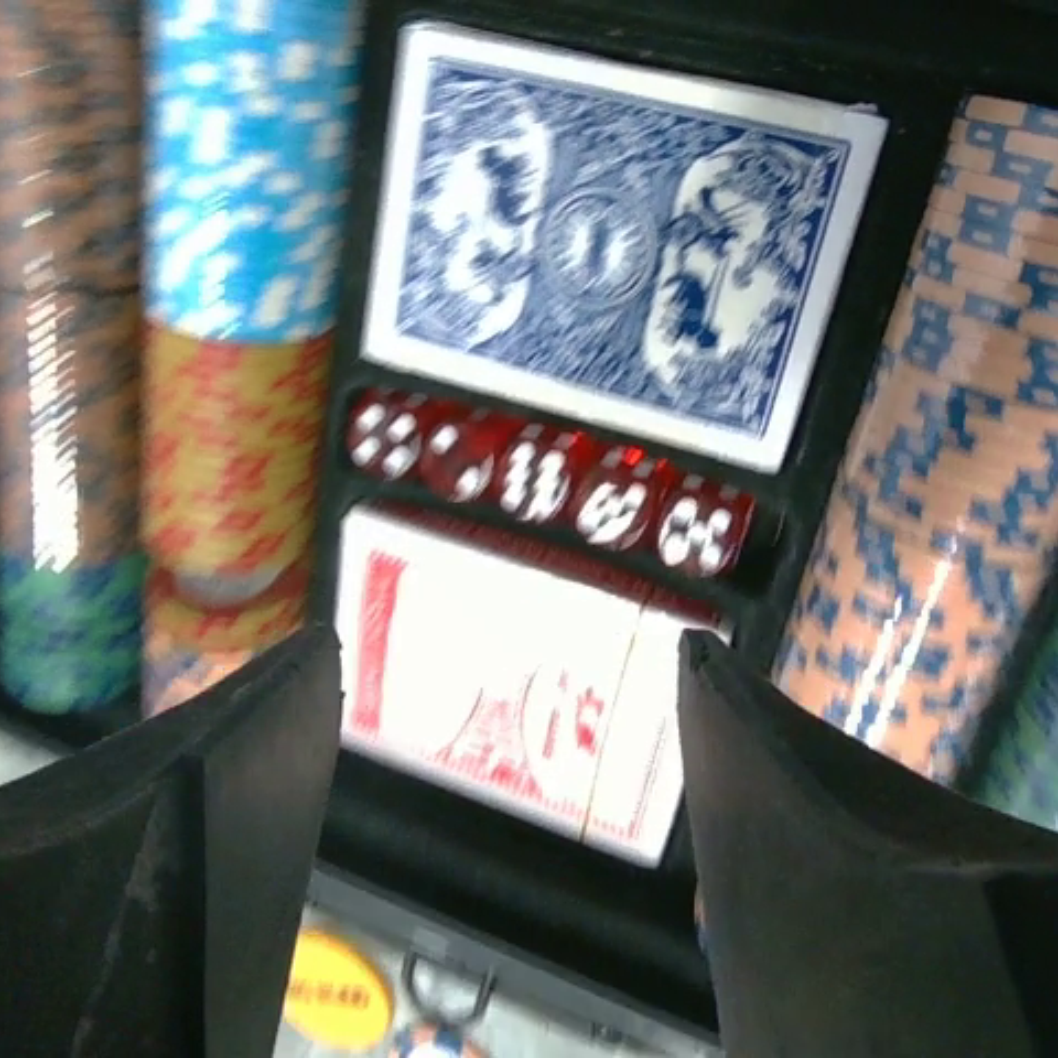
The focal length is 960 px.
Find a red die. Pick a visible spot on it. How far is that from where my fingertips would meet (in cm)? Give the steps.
Where the fingertips would meet: pixel (505, 645), depth ≈ 14.9 cm
Red die: pixel (702, 508), depth ≈ 19.4 cm
Ahead = object depth - fingertip depth = 19.4 - 14.9 = 4.5 cm
Right of the fingertips ≈ 3.8 cm
Down from the fingertips ≈ -2.2 cm
Straight-line distance = √(ahead² + right² + down²) = √(4.5² + 3.8² + (-2.2)²) = 6.3 cm
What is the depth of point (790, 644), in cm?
18.6
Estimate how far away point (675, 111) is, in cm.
16.8
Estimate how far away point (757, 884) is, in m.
0.088
